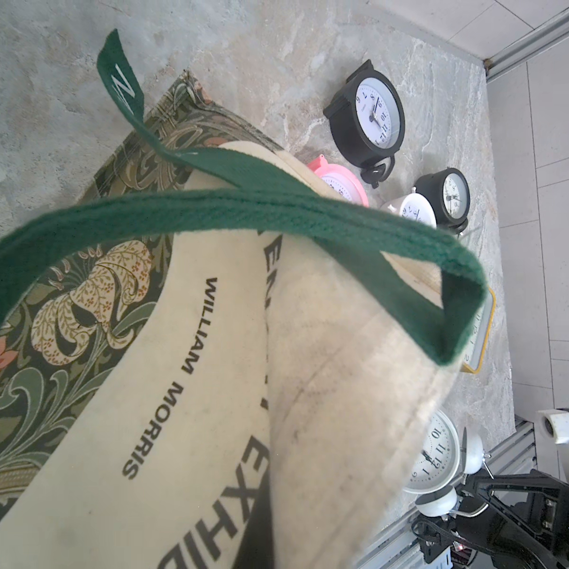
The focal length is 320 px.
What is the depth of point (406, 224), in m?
0.070
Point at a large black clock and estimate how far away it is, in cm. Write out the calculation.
Pixel: (363, 111)
Edges: (340, 88), (395, 152)
Span in pixels = √((395 - 340)² + (152 - 88)²) = 84 px
Physical span ≈ 10.8 cm
Depth = focal length × physical span / span in pixels = 320 × 10.8 / 84 = 41.1 cm
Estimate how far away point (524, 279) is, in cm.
66.0
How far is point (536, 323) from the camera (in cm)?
65.4
